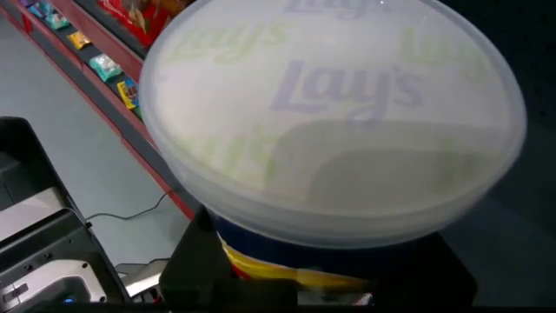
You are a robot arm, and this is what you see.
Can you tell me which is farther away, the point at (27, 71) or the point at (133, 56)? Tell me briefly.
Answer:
Probably the point at (27, 71).
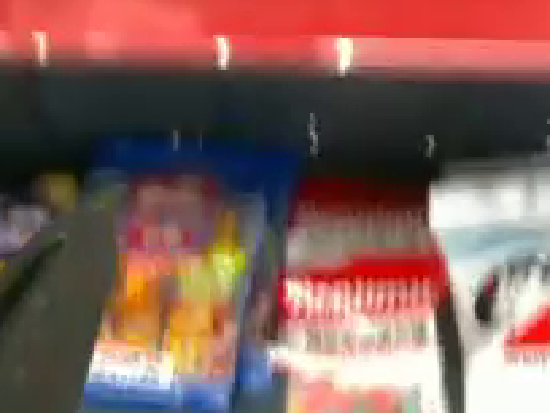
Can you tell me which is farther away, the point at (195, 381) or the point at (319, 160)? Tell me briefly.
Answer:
Probably the point at (319, 160).
